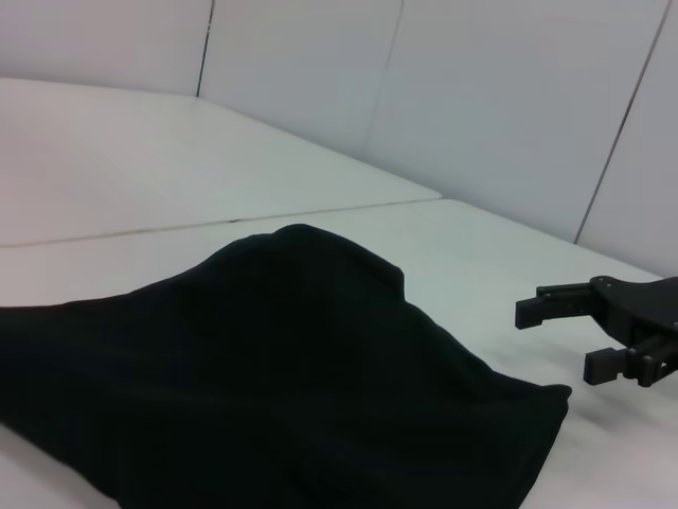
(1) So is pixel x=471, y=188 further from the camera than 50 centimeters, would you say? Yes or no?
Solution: yes
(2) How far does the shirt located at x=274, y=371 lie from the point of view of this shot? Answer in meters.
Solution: Roughly 0.352 meters.
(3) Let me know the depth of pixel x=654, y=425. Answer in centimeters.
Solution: 42.1 centimeters.
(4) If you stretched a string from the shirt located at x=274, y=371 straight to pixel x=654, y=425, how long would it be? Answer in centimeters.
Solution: 25.3 centimeters
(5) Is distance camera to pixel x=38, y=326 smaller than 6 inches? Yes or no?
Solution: no
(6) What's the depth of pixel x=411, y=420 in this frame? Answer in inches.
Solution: Looks like 13.4 inches.
